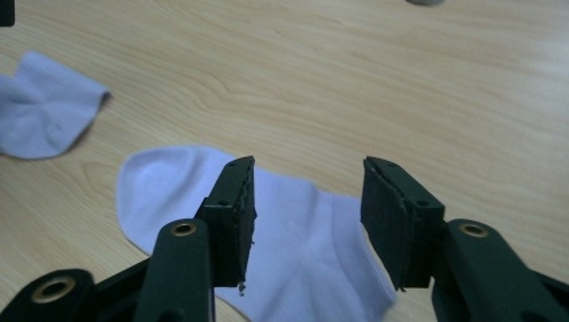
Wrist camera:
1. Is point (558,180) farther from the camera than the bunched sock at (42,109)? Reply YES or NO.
NO
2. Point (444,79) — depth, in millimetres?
The distance from the camera to point (444,79) is 257 millimetres.
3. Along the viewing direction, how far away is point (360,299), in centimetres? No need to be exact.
The estimated depth of point (360,299) from the camera is 15 centimetres.
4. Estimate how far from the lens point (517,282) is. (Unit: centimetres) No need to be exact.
The distance between the lens and point (517,282) is 5 centimetres.
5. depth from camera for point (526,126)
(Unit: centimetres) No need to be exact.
Along the camera's viewing axis, point (526,126) is 22 centimetres out.
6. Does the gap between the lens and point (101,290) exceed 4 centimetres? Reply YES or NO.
YES
